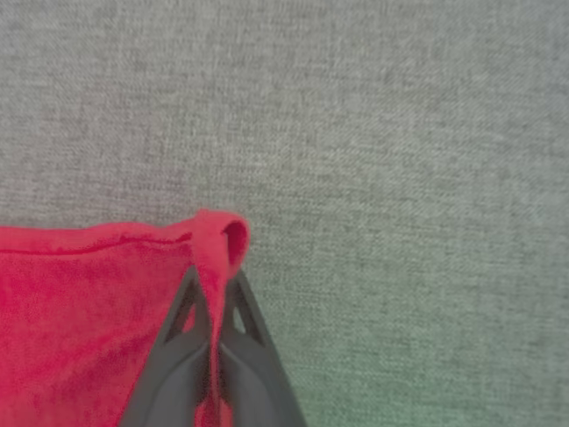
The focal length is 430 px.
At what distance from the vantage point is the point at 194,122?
115mm

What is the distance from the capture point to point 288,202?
0.372 ft

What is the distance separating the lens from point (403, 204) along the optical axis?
11.6 cm

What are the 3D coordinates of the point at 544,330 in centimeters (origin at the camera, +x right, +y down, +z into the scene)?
(6.1, 2.8, 11.3)

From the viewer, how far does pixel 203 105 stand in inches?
4.59

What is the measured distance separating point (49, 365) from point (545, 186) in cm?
13.1

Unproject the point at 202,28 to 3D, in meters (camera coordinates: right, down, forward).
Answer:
(-0.023, -0.052, 0.121)

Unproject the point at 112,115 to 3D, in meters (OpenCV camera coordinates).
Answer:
(-0.047, -0.027, 0.114)

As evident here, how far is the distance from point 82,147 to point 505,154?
110 mm

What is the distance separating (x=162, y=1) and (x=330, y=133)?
6.1cm

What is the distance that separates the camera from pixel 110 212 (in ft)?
0.358

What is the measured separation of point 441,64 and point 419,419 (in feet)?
0.296

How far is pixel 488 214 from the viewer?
0.384ft

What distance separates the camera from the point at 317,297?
110mm

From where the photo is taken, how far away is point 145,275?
0.102m

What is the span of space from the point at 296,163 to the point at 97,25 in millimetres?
69

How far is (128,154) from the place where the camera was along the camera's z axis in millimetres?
112

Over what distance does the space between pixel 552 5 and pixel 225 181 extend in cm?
10.1
